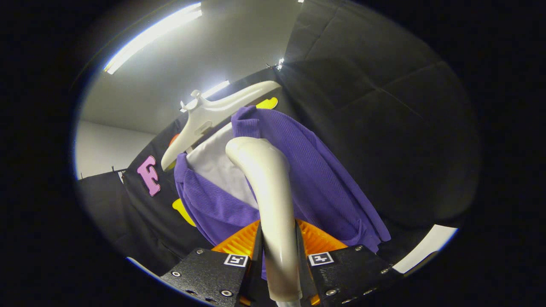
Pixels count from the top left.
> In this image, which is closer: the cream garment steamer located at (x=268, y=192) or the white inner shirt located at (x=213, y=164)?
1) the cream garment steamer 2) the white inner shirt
1) the cream garment steamer
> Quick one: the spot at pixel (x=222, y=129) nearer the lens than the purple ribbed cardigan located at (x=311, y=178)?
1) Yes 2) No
2) No
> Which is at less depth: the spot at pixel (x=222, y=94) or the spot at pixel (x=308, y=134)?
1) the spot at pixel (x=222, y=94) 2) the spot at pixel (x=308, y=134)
2) the spot at pixel (x=308, y=134)
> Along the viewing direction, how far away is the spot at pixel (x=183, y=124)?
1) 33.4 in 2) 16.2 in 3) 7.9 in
1) 33.4 in
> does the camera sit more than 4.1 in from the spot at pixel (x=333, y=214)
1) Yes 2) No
1) Yes
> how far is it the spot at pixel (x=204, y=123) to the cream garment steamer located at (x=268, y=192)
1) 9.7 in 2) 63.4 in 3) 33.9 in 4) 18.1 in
1) 9.7 in
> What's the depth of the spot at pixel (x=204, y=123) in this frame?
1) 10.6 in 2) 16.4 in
1) 10.6 in
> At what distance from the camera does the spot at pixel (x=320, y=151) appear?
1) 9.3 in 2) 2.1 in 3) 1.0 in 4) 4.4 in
1) 9.3 in
